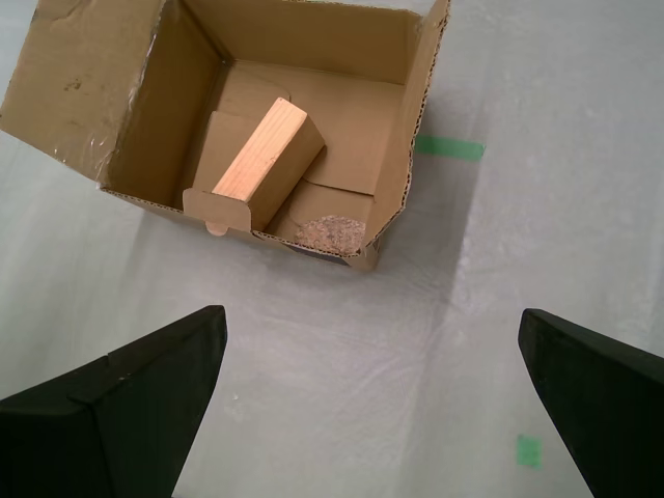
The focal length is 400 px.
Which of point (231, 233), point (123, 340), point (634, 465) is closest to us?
point (634, 465)

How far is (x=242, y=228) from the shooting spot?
0.31 metres

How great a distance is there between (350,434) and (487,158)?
0.29 m

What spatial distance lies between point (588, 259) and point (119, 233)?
483 millimetres

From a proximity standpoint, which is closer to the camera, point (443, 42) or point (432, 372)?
point (432, 372)

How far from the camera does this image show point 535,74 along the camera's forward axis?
1.313 ft

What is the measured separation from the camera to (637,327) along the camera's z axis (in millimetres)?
347

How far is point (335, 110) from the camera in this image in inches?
16.85

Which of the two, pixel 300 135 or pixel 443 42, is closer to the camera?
pixel 300 135

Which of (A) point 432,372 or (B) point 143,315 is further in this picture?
(B) point 143,315

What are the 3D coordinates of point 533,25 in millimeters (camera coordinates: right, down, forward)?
(201, -232, 409)

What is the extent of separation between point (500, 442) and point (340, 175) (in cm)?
28.8

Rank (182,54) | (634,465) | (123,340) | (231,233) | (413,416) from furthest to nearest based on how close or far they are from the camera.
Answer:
(123,340), (182,54), (413,416), (231,233), (634,465)

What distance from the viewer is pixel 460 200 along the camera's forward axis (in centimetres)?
39.1

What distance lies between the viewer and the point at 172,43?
0.38 m

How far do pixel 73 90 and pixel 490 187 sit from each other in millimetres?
375

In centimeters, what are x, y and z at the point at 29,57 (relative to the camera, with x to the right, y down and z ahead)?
(-24.0, -15.0, 31.0)

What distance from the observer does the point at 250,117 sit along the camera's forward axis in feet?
1.47

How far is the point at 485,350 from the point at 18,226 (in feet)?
1.78

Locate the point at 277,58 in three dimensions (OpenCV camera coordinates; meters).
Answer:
(-0.067, -0.211, 0.438)

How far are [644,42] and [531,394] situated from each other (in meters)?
0.36

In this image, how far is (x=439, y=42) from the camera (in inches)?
9.12

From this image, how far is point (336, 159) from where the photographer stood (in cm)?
41.6
